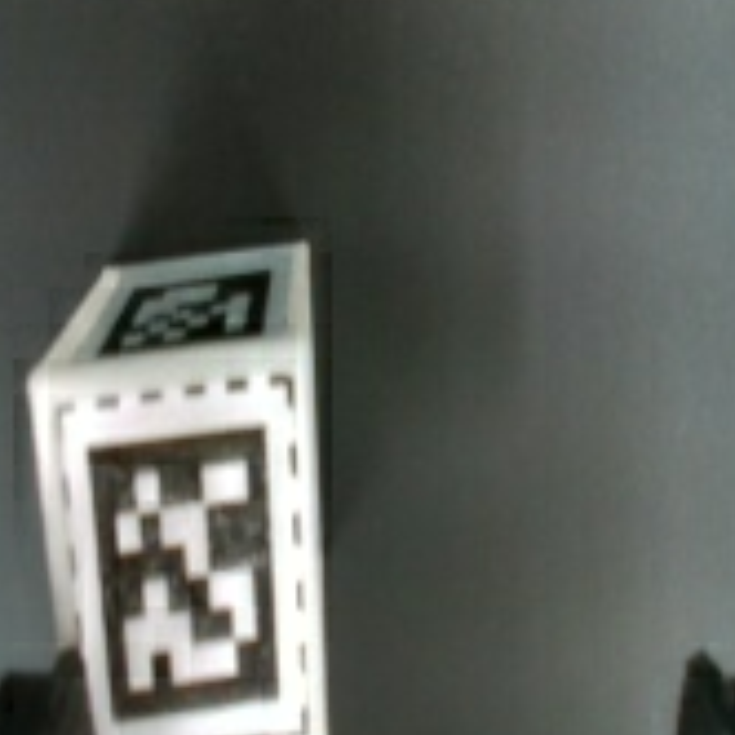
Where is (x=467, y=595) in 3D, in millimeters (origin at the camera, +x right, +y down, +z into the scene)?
(17, 21, 118)

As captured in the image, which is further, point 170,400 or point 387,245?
point 387,245

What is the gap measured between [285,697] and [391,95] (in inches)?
2.01

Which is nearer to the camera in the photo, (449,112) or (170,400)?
(170,400)

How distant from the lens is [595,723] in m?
0.124

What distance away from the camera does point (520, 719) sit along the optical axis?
4.81 inches

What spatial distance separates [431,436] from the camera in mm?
112

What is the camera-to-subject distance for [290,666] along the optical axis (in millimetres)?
81

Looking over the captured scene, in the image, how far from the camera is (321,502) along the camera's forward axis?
0.112 metres

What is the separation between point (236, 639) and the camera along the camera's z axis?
8.0cm

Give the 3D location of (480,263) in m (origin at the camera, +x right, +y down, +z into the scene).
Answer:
(0.017, -0.009, 0.109)

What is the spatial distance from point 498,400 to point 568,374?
0.011 m

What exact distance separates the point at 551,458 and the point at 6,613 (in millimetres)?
89

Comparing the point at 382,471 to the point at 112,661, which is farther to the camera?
the point at 382,471

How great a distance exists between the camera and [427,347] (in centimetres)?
11.0

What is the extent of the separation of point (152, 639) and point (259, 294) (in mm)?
26

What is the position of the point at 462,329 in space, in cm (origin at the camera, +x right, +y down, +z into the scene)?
(1.5, -0.3, 11.0)

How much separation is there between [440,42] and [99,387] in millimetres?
56

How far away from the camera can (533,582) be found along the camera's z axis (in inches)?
4.65

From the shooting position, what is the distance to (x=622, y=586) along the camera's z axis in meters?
0.120
